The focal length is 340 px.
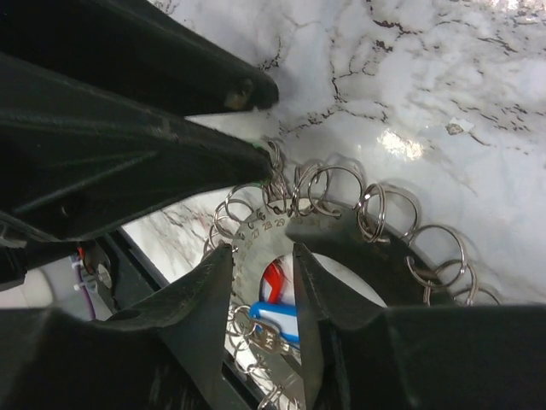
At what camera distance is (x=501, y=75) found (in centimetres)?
9.6

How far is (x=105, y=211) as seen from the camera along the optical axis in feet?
0.40

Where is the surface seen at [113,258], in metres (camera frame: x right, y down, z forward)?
(-0.174, 0.055, 0.358)

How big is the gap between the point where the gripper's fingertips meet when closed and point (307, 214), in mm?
29

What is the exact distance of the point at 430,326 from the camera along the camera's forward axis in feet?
0.11

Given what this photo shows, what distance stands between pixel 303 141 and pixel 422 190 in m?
0.06

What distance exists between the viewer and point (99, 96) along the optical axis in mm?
87

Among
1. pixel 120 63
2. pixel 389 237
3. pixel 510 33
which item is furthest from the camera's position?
pixel 389 237

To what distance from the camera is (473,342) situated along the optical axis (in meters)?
0.03

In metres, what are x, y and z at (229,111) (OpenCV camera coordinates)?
(-0.018, -0.037, 0.131)

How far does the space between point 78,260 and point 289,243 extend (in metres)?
0.43

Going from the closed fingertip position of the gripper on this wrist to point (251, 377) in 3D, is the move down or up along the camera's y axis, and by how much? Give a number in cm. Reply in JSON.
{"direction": "down", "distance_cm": 10.6}

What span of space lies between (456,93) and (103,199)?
12.6 centimetres

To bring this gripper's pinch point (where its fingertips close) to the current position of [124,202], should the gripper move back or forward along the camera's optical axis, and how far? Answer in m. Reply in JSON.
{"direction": "back", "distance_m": 0.028}

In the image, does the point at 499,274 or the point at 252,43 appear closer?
the point at 499,274

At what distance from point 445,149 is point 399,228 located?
1.38 inches

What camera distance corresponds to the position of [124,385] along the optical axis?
49mm

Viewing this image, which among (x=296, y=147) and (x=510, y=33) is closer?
(x=510, y=33)

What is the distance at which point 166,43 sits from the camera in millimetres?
105

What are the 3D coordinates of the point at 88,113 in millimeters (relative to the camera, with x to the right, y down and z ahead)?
(-47, -24, 84)

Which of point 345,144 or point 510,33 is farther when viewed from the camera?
point 345,144

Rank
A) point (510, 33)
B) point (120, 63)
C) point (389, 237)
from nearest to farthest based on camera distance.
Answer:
point (510, 33)
point (120, 63)
point (389, 237)

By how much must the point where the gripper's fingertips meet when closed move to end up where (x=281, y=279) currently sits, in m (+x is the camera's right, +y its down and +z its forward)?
(0.009, 0.020, 0.035)

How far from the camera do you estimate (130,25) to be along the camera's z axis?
3.91 inches

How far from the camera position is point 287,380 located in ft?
0.70

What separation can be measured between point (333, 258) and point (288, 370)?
0.312 feet

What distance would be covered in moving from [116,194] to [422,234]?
114mm
